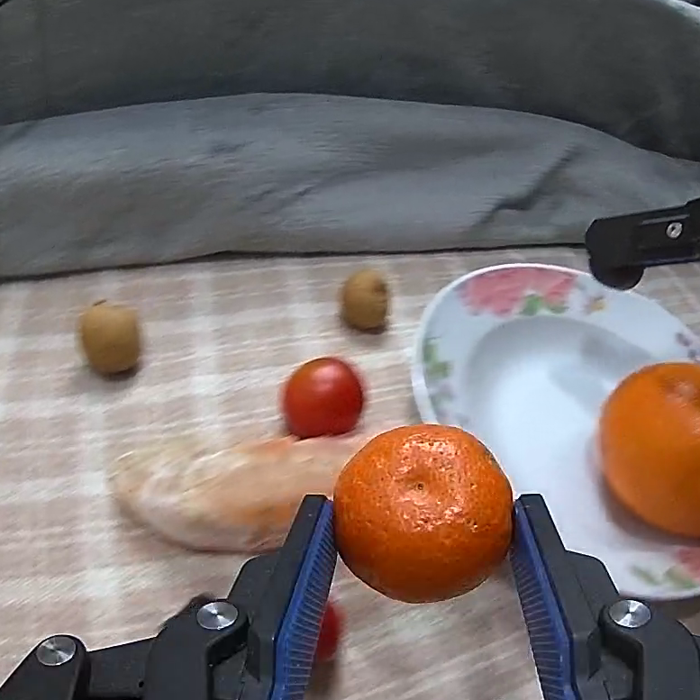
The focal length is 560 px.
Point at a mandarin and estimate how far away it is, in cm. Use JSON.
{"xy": [423, 513], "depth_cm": 10.8}
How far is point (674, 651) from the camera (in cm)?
6.7
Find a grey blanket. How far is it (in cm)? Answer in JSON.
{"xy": [255, 130], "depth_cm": 25.2}
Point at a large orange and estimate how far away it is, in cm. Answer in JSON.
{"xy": [685, 450], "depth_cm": 17.7}
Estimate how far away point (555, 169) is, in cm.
34.3
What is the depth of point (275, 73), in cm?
26.3
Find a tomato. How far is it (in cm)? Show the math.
Position in the image: (322, 395)
Edge pixels: (280, 401), (364, 393)
Apparent size = sqrt((364 - 280)^2 + (401 - 393)^2) = 84 px
Physical size ≈ 3.1 cm
Distance from the camera = focal length * physical size / apparent size = 560 * 3.1 / 84 = 20.7 cm
